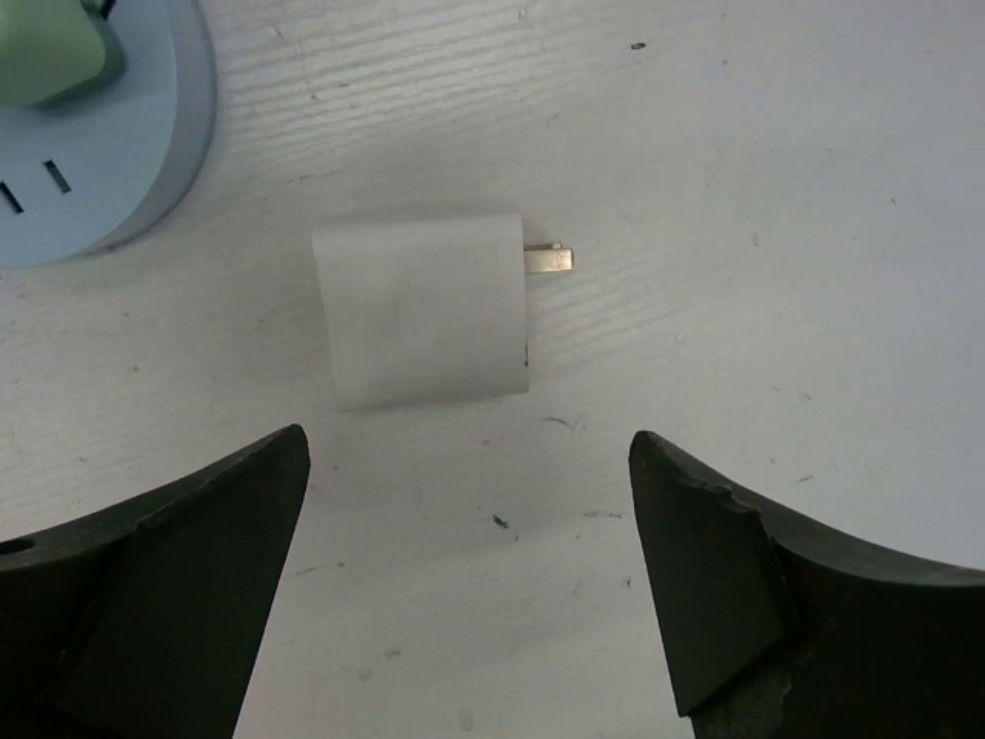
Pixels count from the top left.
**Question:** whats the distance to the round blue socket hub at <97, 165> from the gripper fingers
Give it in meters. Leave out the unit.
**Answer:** 0.11

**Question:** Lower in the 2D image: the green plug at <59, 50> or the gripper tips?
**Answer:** the gripper tips

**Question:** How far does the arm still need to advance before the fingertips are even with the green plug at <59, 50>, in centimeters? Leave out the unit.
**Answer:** 3

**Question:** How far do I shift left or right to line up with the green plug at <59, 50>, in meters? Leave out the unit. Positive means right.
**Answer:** -0.07

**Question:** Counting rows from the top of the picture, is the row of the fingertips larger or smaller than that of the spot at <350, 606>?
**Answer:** smaller

